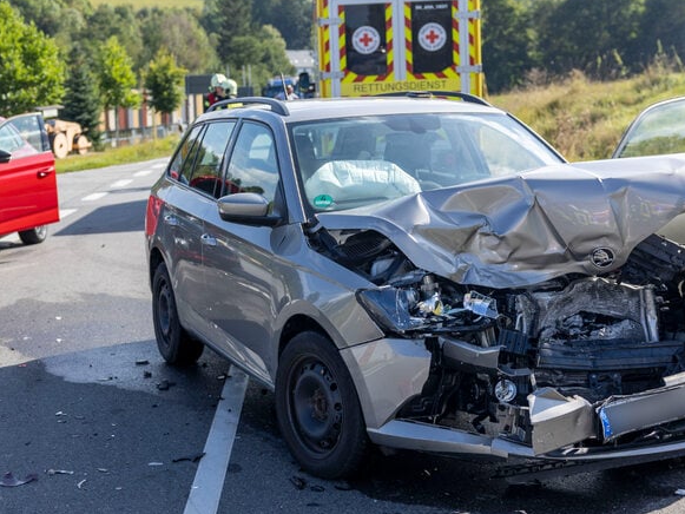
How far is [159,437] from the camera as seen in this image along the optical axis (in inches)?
236

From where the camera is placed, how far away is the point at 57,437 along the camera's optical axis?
6036mm

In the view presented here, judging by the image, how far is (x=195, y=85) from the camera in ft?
170

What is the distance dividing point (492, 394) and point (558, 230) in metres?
0.78

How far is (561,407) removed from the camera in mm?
4459

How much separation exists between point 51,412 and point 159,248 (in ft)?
4.91

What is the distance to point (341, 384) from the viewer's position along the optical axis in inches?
195

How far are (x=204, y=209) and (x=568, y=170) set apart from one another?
94.9 inches

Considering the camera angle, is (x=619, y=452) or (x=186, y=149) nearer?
(x=619, y=452)

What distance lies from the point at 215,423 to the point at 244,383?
0.96m

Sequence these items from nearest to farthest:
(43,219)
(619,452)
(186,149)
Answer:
1. (619,452)
2. (186,149)
3. (43,219)

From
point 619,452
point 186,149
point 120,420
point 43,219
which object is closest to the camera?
point 619,452

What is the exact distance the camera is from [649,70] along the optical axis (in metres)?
31.4

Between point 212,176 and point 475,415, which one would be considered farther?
point 212,176

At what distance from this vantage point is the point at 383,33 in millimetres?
14520

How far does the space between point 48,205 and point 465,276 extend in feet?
32.7

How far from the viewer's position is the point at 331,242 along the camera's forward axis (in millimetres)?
5278

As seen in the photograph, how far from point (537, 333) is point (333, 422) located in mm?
1009

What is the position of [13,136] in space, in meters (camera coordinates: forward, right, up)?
(13.42, -4.03, 1.49)

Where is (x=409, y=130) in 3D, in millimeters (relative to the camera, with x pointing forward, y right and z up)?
(6218, 370, 702)

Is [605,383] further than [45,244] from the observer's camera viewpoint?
No

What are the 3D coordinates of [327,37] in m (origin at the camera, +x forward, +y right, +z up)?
(14.47, -0.20, 2.85)

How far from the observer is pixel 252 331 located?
5860mm
